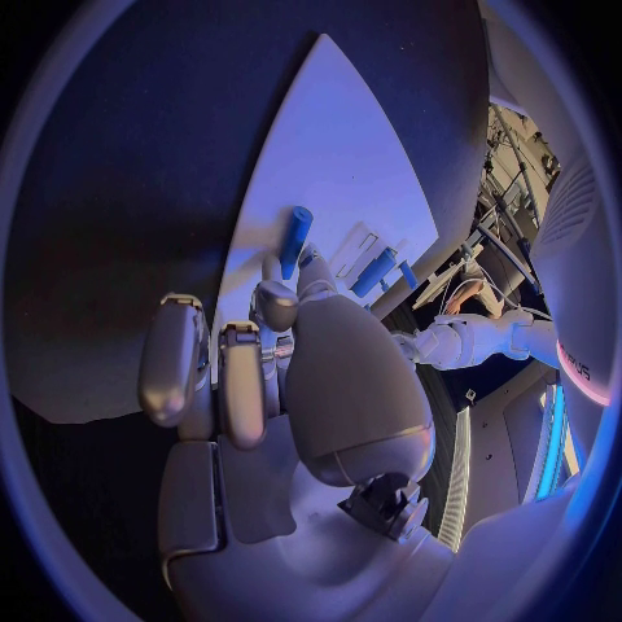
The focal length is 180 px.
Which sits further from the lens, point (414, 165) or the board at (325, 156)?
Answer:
Point (414, 165)
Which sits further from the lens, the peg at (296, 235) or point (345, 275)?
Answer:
Point (345, 275)
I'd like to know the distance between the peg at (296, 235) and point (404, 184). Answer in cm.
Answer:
12.2 cm
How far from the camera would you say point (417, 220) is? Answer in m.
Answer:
0.203 m
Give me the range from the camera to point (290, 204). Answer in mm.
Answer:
105 mm
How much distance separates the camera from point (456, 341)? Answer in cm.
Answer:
32.8 cm
